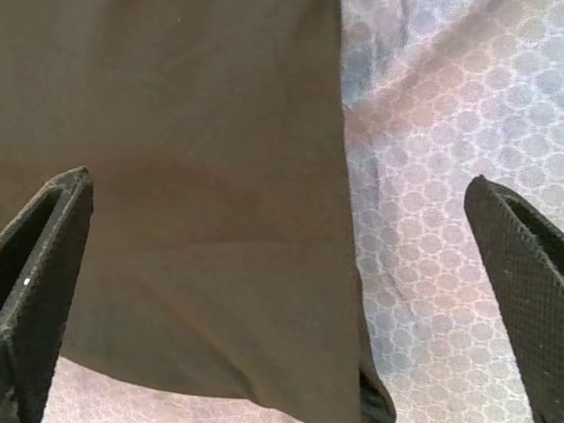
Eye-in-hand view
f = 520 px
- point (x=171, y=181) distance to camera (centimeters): 19
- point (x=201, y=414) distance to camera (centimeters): 26
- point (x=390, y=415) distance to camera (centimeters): 21
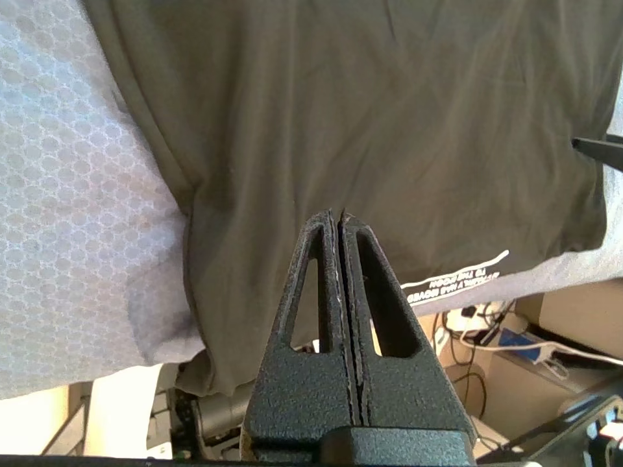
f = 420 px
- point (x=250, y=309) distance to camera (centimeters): 24
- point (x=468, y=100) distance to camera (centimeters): 31
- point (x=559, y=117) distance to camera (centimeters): 39
